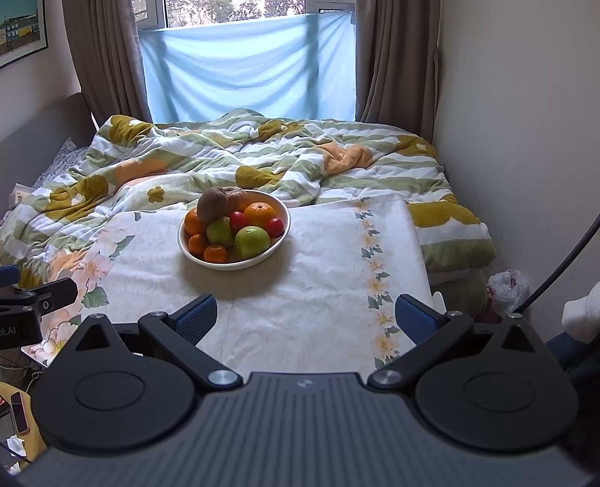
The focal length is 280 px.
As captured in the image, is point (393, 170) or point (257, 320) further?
point (393, 170)

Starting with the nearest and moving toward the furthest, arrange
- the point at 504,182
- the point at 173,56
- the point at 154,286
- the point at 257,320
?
the point at 257,320 < the point at 154,286 < the point at 504,182 < the point at 173,56

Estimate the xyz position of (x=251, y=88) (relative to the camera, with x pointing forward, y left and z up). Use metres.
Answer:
(1.471, 0.308, 0.833)

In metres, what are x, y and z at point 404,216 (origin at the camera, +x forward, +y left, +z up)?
(0.497, -0.187, 0.025)

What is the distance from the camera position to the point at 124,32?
3.236 ft

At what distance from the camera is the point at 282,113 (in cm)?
156.9

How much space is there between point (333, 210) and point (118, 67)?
1.549 metres

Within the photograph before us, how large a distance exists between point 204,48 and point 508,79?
1517mm

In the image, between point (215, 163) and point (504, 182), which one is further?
point (215, 163)

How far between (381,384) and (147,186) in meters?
1.020

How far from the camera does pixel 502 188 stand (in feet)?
2.516

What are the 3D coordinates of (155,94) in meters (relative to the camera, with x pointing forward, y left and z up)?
(1.439, 0.941, 0.857)

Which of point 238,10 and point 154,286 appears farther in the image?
point 238,10

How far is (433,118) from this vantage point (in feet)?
4.221

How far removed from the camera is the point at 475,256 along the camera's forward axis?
583 millimetres

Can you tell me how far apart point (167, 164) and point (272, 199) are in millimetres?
711

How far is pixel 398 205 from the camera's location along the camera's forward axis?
52.3 cm

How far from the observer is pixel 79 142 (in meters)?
1.218

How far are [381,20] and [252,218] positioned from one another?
4.095ft

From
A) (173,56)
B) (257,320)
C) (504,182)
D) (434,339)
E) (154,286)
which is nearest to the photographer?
(434,339)

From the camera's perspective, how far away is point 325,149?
102.7 centimetres

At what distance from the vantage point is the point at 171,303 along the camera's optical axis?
0.379 m

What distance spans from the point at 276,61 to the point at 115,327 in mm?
1632
